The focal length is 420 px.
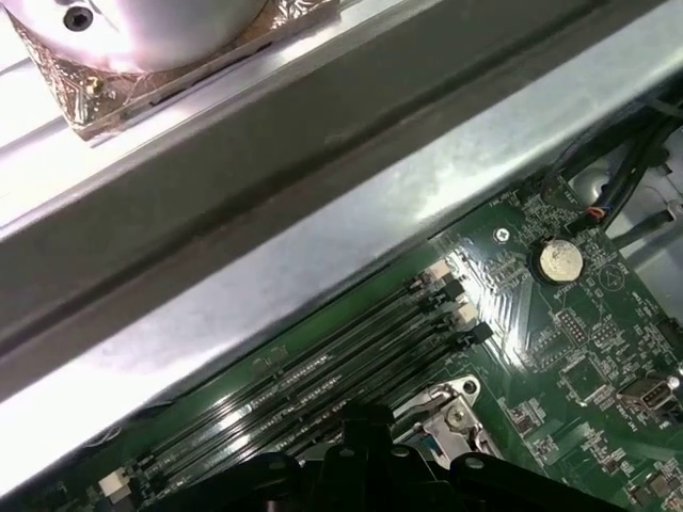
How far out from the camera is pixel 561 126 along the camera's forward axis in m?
0.042

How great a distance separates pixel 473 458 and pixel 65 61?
26.4 cm

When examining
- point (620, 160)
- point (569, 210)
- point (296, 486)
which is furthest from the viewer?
point (620, 160)

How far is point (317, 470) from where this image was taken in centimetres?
10.7

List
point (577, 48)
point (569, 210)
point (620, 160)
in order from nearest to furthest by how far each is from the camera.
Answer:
point (577, 48)
point (569, 210)
point (620, 160)

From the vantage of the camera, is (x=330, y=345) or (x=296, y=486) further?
(x=330, y=345)

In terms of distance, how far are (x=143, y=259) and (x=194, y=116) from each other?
0.710ft

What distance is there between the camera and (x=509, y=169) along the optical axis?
4.1 centimetres

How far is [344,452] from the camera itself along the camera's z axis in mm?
106

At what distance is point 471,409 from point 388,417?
0.207 feet

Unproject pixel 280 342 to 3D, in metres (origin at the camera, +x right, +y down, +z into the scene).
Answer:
(-0.027, 0.035, 0.183)

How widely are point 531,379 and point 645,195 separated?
0.123m

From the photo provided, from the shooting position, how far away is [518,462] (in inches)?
7.05

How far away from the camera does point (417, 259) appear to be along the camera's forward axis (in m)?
0.192

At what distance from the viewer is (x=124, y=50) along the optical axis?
21.0cm

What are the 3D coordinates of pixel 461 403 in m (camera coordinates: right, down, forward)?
(0.051, 0.060, 0.178)

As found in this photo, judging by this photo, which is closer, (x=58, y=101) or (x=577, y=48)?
(x=577, y=48)

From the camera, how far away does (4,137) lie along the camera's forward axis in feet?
0.732

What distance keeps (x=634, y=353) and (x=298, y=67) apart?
224mm

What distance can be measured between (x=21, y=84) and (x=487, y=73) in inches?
10.92

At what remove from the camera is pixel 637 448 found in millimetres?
182

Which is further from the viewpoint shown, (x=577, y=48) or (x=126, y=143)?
(x=126, y=143)

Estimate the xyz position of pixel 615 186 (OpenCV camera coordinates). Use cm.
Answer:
(13.9, -3.8, 21.2)
